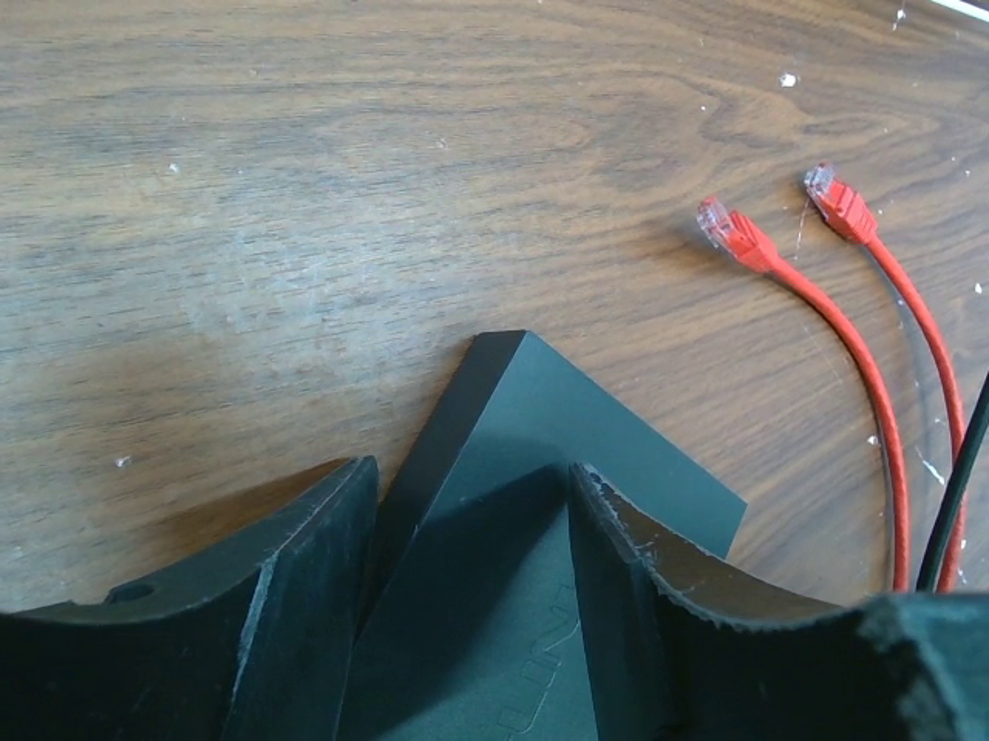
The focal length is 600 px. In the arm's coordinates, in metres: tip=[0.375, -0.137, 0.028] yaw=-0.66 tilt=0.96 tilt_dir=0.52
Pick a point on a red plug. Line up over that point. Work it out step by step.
Red plug: pixel (846, 212)
Spot straight below the gripper: (471, 474)
Gap right in the image ≈ 0.174 m
Gap up in the image ≈ 0.093 m
Image right, in the arm's axes = (cos(yaw), sin(yaw)) = (cos(-0.66), sin(-0.66)) = (0.790, -0.613)
Image up, in the arm's axes = (-sin(yaw), cos(yaw)) = (0.613, 0.790)
Move = gap right · image right + gap up · image up = 0.174 · (0.790, -0.613) + 0.093 · (0.613, 0.790) = (0.194, -0.033) m
Target = tip + move = (0.375, -0.137) + (0.194, -0.033) = (0.569, -0.170) m
Length of the move = √(0.194² + (-0.033)²) = 0.197 m
Lined up to begin with (within 0.02 m)? 0.197 ≥ 0.02, so no
